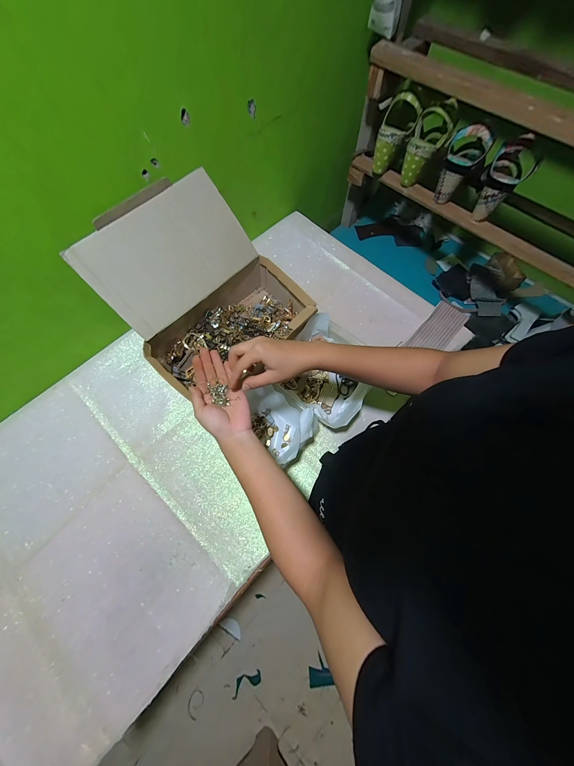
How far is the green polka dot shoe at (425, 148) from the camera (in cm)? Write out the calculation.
Edges: (448, 99), (406, 187)
True size across the view ≈ 23.1 cm
Apparent size = √((448 - 406)² + (187 - 99)²) = 98 px
Focal length ≈ 250 px
Distance = focal length · true size / apparent size = 250 · 23.1 / 98 = 58.9 cm
